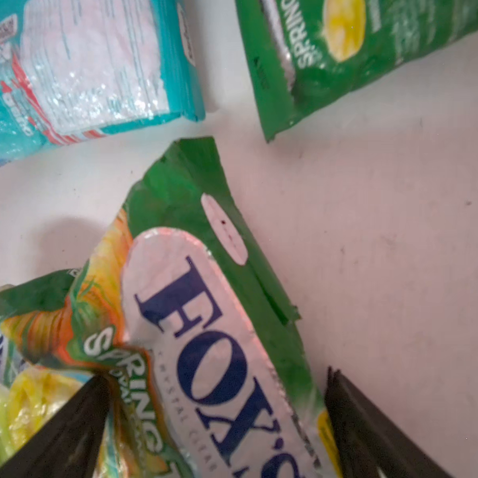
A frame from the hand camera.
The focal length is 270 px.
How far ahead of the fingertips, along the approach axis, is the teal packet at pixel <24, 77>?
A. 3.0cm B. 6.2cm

B

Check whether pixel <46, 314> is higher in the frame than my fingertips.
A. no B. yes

B

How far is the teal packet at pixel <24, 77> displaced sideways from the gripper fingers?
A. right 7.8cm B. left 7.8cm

B

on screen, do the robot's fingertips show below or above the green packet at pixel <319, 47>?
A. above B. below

B

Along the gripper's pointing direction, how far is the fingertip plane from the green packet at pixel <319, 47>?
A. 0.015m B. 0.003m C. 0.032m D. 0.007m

C

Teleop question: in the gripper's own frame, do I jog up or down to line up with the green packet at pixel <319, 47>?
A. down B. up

B

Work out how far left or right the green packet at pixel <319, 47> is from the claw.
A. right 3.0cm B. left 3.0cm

A

